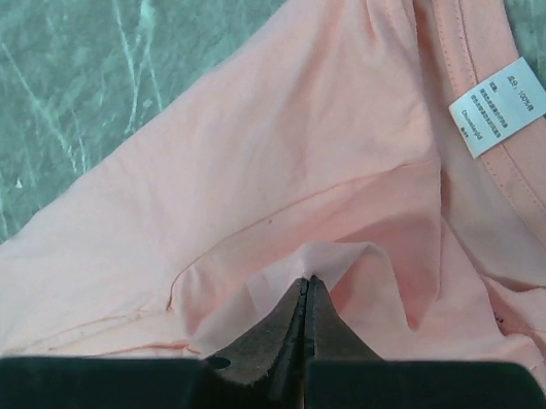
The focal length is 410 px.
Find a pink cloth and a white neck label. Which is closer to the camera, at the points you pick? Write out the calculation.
Pink cloth: pixel (313, 157), depth ≈ 21.4 cm
White neck label: pixel (511, 100), depth ≈ 16.2 cm
Comparison: 16.2 < 21.4
Closer to the camera: white neck label
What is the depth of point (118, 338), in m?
0.35
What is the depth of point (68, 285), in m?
0.37
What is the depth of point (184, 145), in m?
0.26
